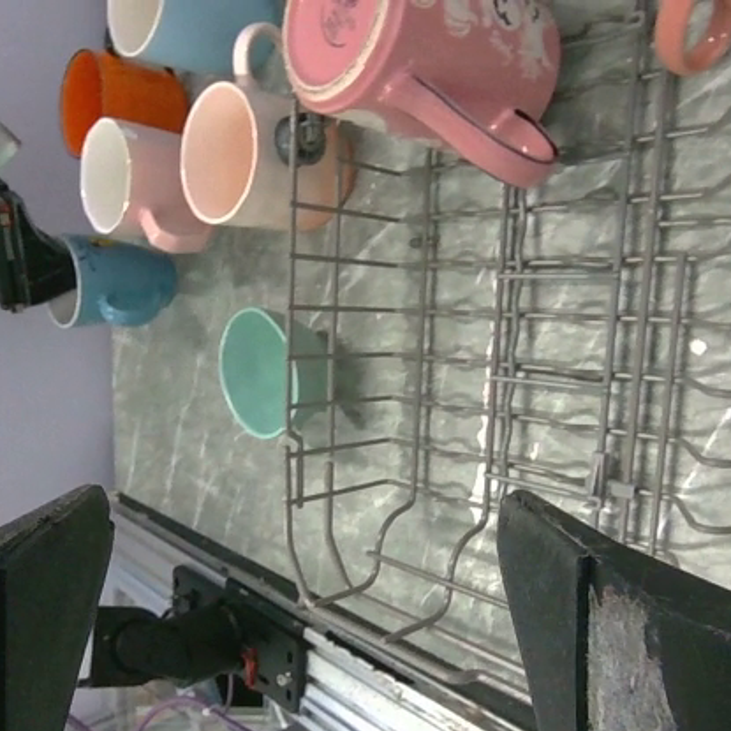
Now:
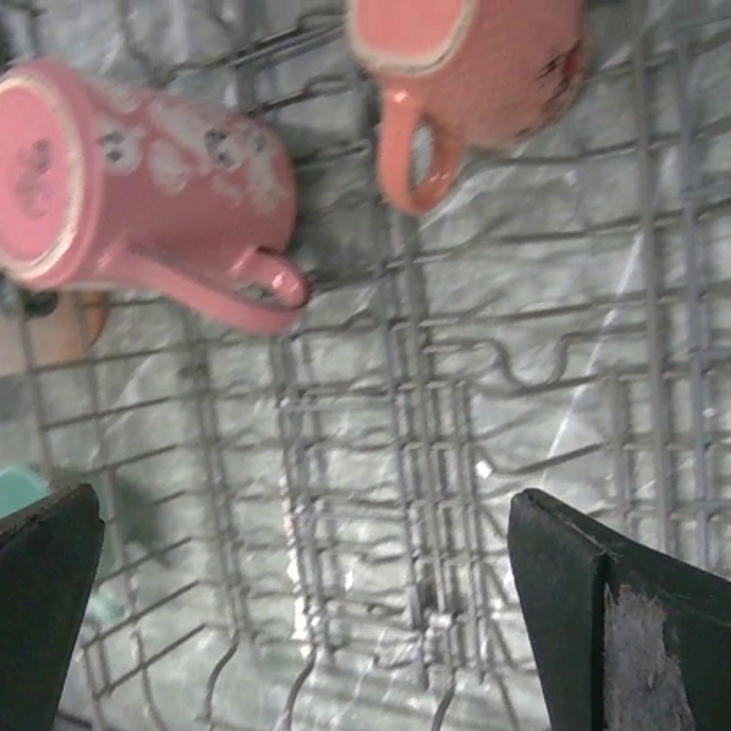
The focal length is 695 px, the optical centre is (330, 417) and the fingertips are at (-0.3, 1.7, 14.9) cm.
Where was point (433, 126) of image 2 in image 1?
out of view
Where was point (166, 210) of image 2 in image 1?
[448, 51]
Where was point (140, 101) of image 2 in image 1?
out of view
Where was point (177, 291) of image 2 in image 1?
[442, 130]
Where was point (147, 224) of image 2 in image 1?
[430, 60]
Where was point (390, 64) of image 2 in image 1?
out of view
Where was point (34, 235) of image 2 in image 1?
[331, 63]
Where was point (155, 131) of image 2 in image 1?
out of view
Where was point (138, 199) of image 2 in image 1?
[428, 34]
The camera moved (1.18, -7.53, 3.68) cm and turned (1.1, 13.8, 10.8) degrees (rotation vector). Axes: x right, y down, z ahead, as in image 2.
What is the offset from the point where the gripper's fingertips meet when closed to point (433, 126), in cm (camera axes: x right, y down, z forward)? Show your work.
In image 1: out of view, so can't triangulate
Depth ≈ 24.5 cm
Right of the camera ≈ 3.7 cm
Down from the camera ≈ -10.4 cm
Offset = (right, down, depth) − fingertips = (3.7, -10.4, 24.5) − (-0.3, 1.7, 14.9) = (4.0, -12.1, 9.6) cm
Between the fingers? no
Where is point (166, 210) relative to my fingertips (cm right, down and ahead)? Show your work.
In image 1: (448, 51)
Lens distortion: small
With the camera's turn undone = (448, 51) rotated by (-1.1, -13.8, -10.8) degrees = (211, 68)
Disparity in y = 68 − 210 = -142 px
Pixels from centre = 68 − 417 = -349 px
Depth = (focal length × move down − pixels from centre × move ahead) / disparity = (695 × (-7.53) − (-349) × 3.68) / (-142) = (-5233.35 − (-1284.32)) / (-142) = -3949.03 / (-142) = 27.8 cm
Right of the camera = (x − centre x) × depth / focal length = (166 − 330) × 27.8 / 695 = -6.6 cm
Down from the camera = (y − centre y) × depth / focal length = (210 − 417) × 27.8 / 695 = -8.3 cm
Offset = (right, down, depth) − fingertips = (-6.6, -8.3, 27.8) − (-0.3, 1.7, 14.9) = (-6.3, -10.0, 12.9) cm
Between the fingers? no
